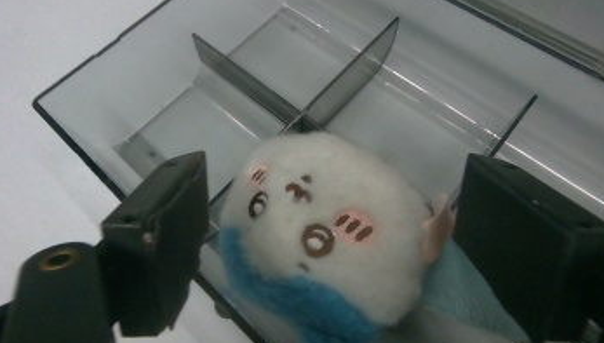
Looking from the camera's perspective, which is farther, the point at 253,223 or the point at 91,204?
the point at 91,204

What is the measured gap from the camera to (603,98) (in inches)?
6.30

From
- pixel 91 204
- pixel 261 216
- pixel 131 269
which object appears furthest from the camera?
pixel 91 204

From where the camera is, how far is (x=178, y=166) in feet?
0.283

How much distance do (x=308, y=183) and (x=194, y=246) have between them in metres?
0.032

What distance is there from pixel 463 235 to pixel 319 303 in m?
0.039

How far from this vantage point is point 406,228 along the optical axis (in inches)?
3.61

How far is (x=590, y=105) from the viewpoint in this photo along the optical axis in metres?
0.159

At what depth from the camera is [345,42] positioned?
0.178 m

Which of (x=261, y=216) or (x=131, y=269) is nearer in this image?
(x=131, y=269)

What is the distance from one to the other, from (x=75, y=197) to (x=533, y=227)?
0.520 feet

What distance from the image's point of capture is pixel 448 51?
170 mm

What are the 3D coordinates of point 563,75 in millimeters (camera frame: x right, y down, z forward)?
(113, -42, 163)

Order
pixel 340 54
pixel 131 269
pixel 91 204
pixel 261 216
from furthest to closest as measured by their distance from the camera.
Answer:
pixel 340 54 → pixel 91 204 → pixel 261 216 → pixel 131 269

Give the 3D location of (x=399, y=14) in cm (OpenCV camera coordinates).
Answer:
(4.7, -7.6, 18.1)

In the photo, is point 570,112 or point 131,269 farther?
point 570,112

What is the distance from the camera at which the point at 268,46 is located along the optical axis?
0.179 meters

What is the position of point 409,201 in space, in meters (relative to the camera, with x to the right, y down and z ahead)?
(0.027, 0.007, 0.095)

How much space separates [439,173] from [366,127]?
3.4 centimetres

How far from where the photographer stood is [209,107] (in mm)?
166

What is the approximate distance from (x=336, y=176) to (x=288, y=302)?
0.034 meters

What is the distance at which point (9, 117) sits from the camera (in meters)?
0.170

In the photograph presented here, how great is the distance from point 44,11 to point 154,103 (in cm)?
10.1
